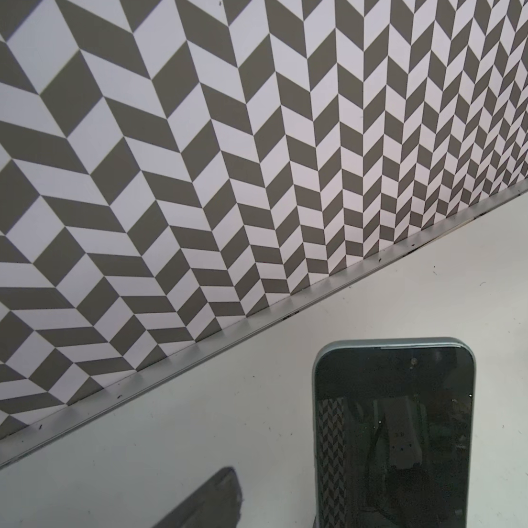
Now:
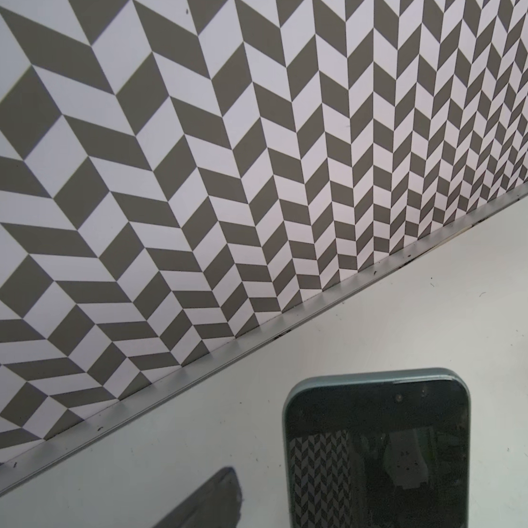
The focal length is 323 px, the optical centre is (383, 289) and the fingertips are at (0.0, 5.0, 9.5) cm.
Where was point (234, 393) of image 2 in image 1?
[246, 368]
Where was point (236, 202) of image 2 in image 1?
[254, 185]
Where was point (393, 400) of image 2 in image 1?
[408, 364]
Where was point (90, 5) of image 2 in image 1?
out of view
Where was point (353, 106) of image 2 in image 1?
[366, 98]
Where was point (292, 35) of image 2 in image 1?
[314, 28]
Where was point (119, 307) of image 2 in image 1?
[142, 281]
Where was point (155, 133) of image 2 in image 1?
[185, 117]
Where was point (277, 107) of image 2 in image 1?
[297, 97]
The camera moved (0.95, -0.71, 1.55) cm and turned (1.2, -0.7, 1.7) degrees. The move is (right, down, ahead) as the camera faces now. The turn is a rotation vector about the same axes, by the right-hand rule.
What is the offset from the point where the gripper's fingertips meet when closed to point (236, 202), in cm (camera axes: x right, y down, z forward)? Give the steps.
In image 1: (254, 185)
Lens distortion: small, but non-square pixels can throw off triangulation
Estimated depth ≈ 24.3 cm
Right of the camera ≈ -11.2 cm
Down from the camera ≈ -6.2 cm
From the fingertips = (right, down, depth) - fingertips = (-11.2, -6.2, 24.3) - (0.0, 5.0, 9.5) = (-11.2, -11.2, 14.8) cm
If I closed now, would that point be between the fingertips? no
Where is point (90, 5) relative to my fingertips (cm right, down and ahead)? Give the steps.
In image 1: out of view, so can't triangulate
Estimated depth ≈ 14.7 cm
Right of the camera ≈ -13.4 cm
Down from the camera ≈ -12.2 cm
From the fingertips = (right, down, depth) - fingertips = (-13.4, -12.2, 14.7) - (0.0, 5.0, 9.5) = (-13.4, -17.2, 5.2) cm
If I closed now, would that point be between the fingertips? no
